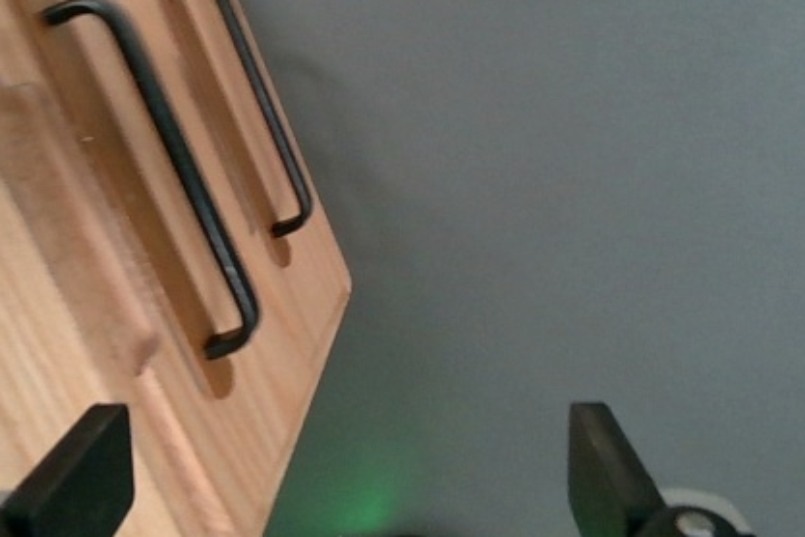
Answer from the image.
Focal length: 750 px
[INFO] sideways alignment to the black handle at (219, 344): 68 mm to the left
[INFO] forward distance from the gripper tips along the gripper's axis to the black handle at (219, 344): 175 mm
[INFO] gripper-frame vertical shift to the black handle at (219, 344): 52 mm down
